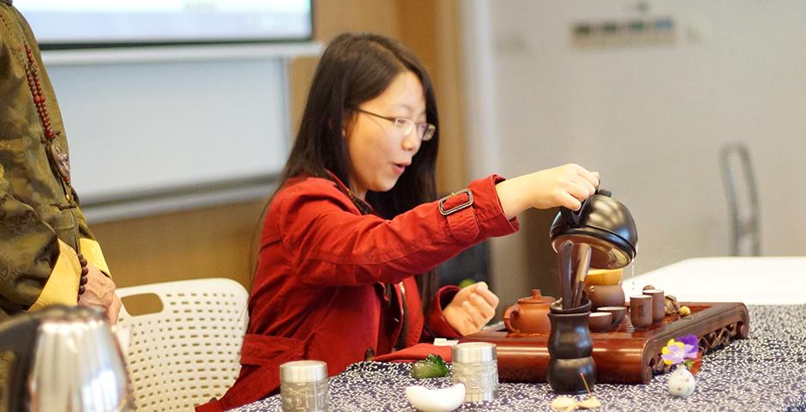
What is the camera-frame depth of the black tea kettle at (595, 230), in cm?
250.4
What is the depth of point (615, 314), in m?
2.639
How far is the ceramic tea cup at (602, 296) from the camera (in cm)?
268.8
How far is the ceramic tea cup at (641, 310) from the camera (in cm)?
260.4
